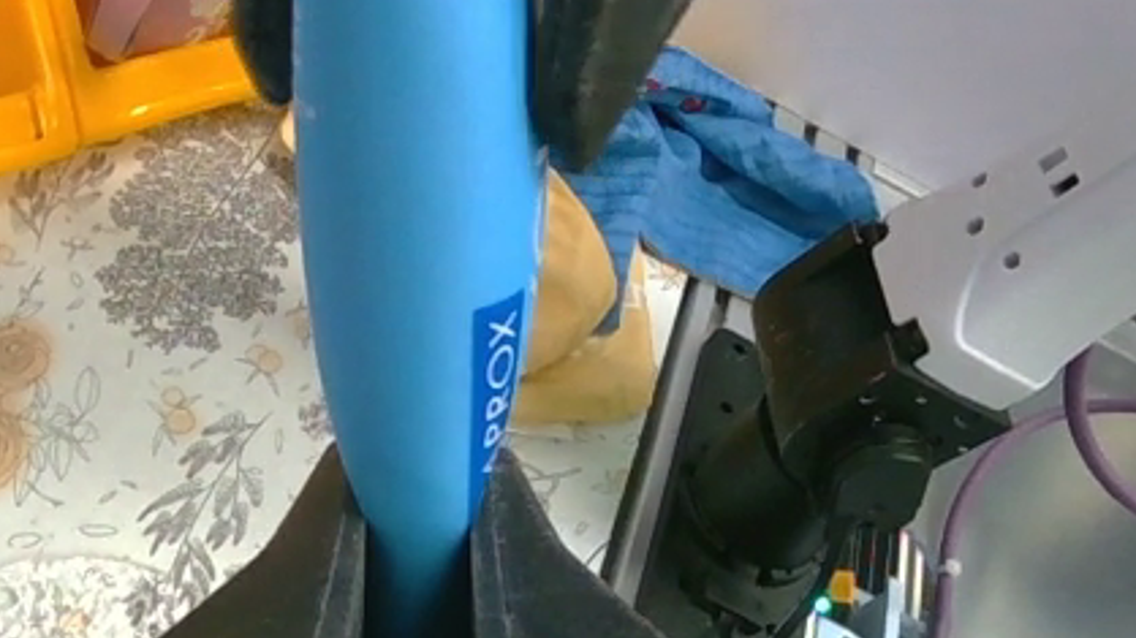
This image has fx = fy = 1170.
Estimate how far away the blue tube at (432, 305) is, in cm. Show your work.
Physical size: about 2.0 cm
Edges: (313, 308), (530, 303)
Apparent size = sqrt((530 - 313)^2 + (308 - 303)^2) = 217 px
Depth = focal length * physical size / apparent size = 1170 * 2.0 / 217 = 10.8 cm
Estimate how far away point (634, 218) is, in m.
0.57
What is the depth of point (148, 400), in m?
0.45
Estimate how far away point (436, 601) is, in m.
0.12
